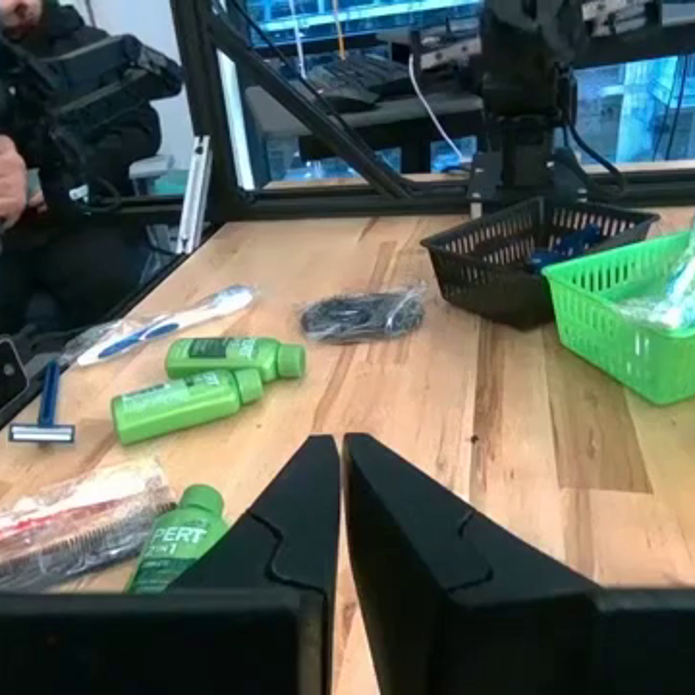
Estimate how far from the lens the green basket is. About 37.0 cm
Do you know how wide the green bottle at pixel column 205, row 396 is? About 3.3 cm
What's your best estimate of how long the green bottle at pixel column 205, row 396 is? About 9.7 cm
